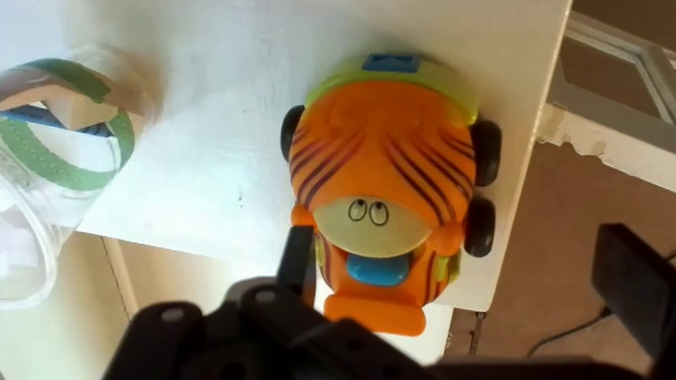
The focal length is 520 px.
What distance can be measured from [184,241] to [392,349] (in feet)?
0.871

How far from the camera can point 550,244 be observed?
1591 mm

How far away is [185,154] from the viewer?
0.961ft

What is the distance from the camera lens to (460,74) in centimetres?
22.3

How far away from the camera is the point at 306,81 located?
24.5cm

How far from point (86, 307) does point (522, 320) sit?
4.920 ft

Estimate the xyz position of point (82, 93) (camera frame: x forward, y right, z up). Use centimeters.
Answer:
(23.3, -11.2, 4.3)

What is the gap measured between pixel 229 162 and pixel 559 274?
1.589 m

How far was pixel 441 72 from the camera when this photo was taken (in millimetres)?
214

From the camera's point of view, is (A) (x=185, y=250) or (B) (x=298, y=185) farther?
(A) (x=185, y=250)

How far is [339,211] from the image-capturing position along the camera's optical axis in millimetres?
205

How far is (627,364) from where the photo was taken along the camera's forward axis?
71.56 inches

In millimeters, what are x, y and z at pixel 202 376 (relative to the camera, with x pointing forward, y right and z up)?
(113, -29, -40)

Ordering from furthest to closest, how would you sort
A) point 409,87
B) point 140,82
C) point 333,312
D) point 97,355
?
point 97,355 > point 140,82 > point 333,312 > point 409,87

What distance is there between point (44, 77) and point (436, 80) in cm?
16.4

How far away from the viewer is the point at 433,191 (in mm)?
195

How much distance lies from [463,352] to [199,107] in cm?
189.6

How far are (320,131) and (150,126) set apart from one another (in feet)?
0.404

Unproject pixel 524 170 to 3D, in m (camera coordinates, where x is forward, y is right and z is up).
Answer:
(0.243, 0.089, 0.009)

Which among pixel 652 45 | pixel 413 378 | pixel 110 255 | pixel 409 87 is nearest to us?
pixel 413 378

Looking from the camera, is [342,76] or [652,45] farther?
[652,45]

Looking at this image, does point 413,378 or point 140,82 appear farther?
point 140,82

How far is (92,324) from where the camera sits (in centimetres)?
73.3
